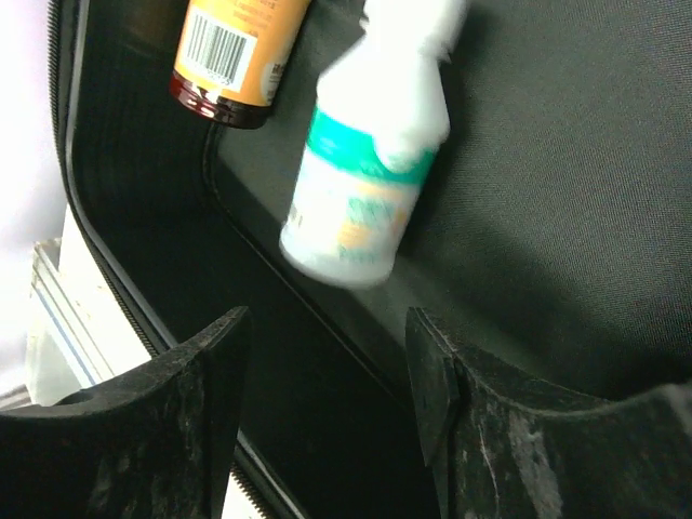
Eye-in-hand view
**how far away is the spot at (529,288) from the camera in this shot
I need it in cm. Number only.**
15.3

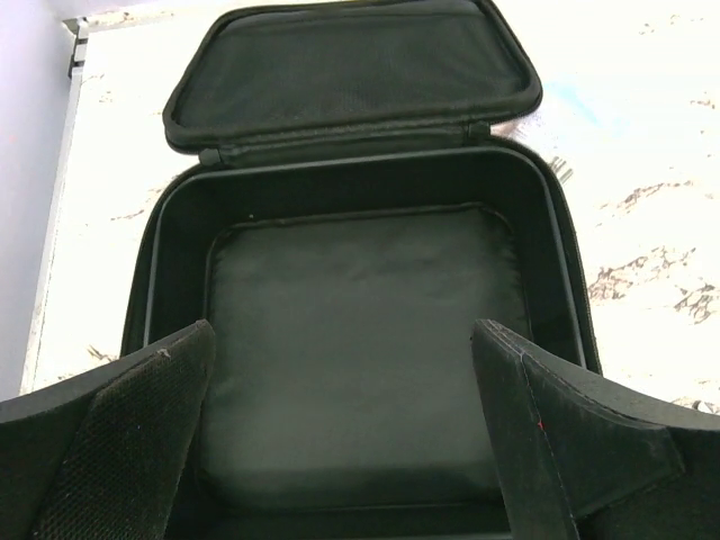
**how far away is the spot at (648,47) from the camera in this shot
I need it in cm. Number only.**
38.0

